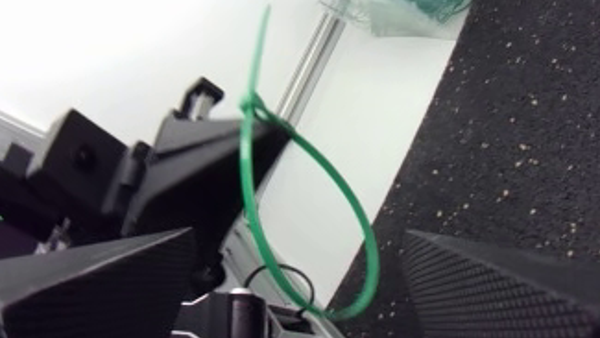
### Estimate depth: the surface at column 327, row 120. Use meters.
Maybe 0.74 meters.

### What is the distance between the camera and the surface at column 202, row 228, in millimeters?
Approximately 205 millimeters.

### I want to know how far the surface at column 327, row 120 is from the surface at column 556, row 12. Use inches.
Roughly 17 inches.

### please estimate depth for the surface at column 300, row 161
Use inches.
I'd say 31 inches.

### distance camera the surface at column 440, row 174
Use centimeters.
47 centimeters or so.

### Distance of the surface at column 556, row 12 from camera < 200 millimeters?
No

